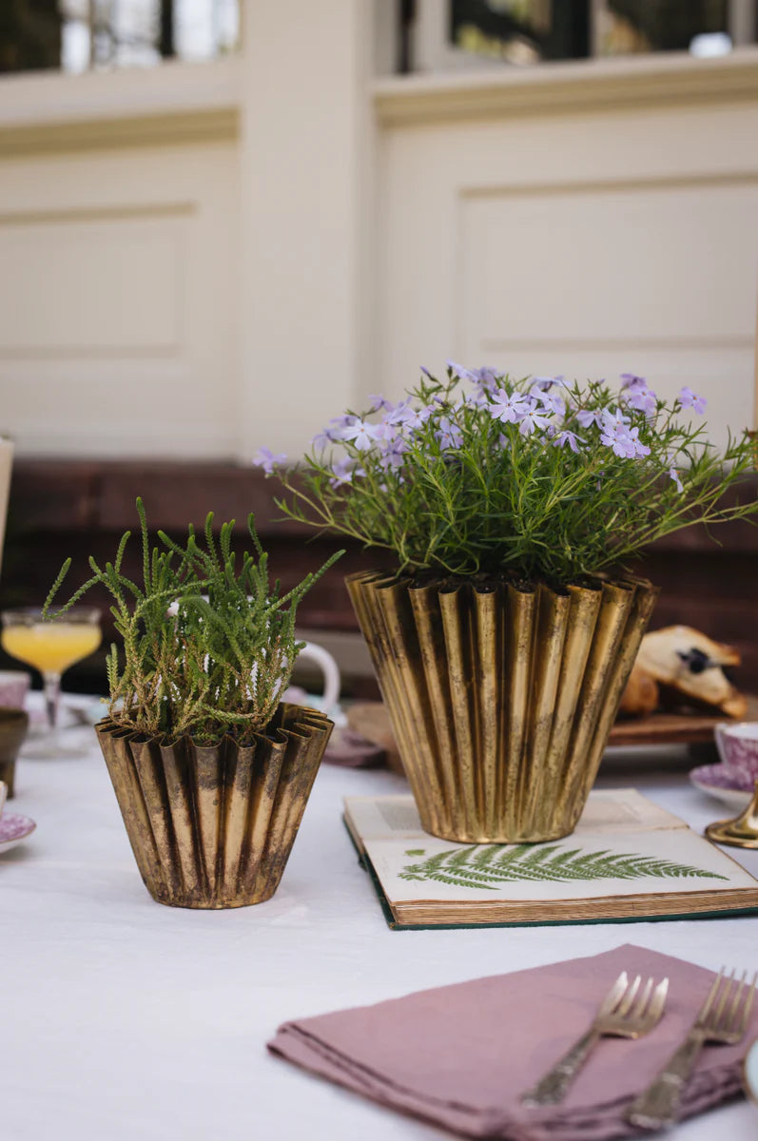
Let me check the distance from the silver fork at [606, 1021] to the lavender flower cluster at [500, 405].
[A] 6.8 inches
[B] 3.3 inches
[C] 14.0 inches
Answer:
[C] 14.0 inches
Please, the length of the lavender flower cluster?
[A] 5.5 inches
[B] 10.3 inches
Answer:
[B] 10.3 inches
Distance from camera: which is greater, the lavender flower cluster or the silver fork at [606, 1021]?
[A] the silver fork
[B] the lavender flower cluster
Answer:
[B] the lavender flower cluster
